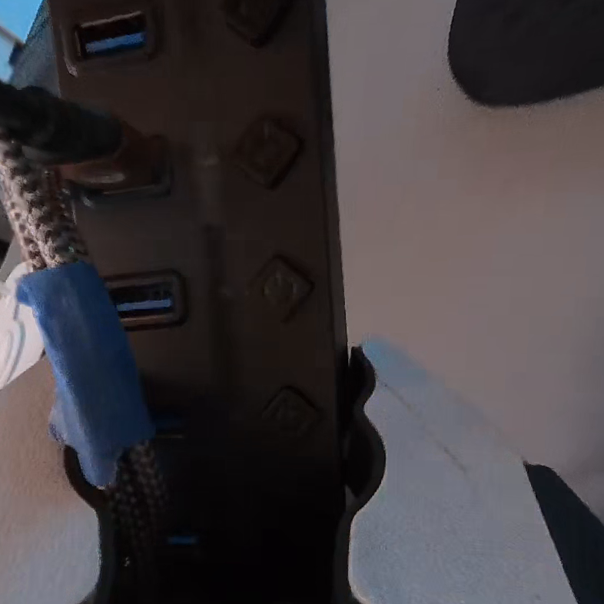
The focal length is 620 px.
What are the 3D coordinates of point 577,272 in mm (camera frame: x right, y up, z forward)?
(89, 7, 219)

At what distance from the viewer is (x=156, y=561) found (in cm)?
10.4

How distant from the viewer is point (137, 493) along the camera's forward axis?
0.10 metres

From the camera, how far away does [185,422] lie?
4.09 inches

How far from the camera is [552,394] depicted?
0.666 feet

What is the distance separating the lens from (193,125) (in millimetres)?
103

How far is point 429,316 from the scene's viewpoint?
24.9 centimetres

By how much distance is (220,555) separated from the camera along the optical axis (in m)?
0.11

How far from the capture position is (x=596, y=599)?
71 mm

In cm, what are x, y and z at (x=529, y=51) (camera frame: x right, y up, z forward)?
(8.1, 8.8, 25.6)

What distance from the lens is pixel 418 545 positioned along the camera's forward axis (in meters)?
0.08
